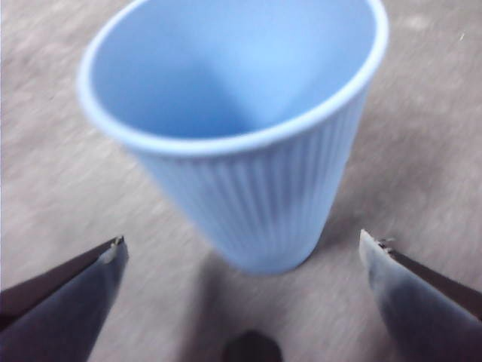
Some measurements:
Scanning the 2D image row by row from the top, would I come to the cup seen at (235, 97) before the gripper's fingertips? yes
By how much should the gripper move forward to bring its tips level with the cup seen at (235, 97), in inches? roughly 1.3 in
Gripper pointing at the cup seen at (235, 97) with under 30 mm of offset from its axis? no
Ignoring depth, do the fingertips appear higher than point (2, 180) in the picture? no
